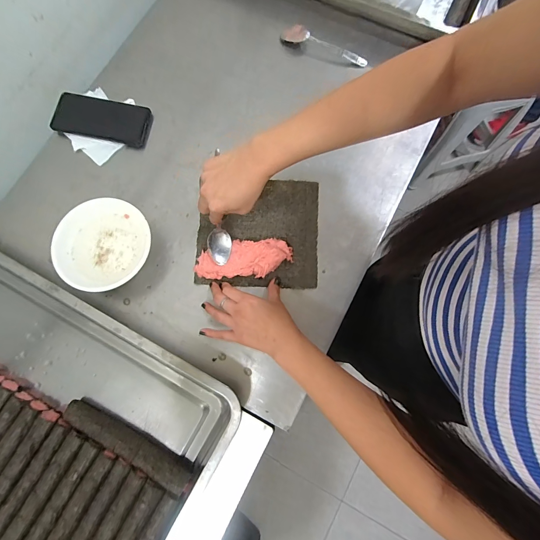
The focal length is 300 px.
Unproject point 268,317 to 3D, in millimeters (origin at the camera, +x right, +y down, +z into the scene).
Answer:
(-2, 64, 396)

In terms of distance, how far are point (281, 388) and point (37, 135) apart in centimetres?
63.3

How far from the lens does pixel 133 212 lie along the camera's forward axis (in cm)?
46.8

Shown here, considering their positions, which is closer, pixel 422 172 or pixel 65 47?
pixel 65 47

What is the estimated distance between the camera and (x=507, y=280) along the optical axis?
0.167m

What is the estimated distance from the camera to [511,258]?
0.167m

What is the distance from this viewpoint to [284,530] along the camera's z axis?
106.1 centimetres

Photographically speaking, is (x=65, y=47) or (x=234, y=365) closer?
(x=234, y=365)

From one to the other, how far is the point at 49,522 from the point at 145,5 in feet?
3.003

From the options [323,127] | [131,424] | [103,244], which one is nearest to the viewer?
[323,127]

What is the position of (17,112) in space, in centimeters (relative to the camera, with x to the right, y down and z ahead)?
(-44.7, -27.8, 52.4)

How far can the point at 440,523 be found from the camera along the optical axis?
24.9 centimetres

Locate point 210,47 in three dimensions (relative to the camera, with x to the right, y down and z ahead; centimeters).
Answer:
(-11.7, -43.1, 58.9)

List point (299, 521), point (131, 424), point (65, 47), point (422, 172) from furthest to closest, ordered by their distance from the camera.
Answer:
1. point (422, 172)
2. point (299, 521)
3. point (65, 47)
4. point (131, 424)

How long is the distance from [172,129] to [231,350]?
406 mm

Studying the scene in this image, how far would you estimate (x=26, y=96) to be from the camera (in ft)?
1.714

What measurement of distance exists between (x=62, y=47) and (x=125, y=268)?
1.354ft

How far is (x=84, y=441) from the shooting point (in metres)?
0.401

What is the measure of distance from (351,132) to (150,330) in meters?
0.387

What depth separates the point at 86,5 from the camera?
21.06 inches

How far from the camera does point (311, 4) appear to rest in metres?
0.610

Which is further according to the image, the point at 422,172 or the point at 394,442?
the point at 422,172

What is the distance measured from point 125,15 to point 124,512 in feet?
2.800
